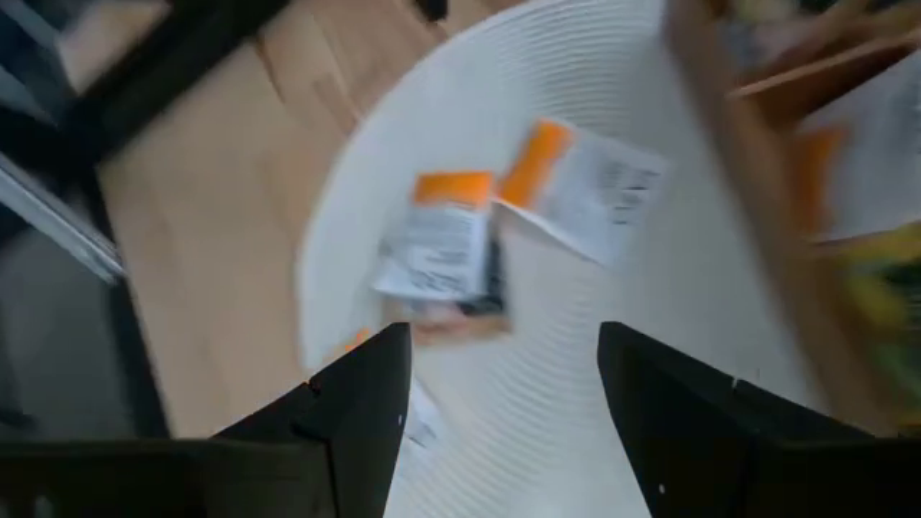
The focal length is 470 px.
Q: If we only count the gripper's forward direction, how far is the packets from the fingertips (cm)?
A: 17.0
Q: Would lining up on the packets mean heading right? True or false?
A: False.
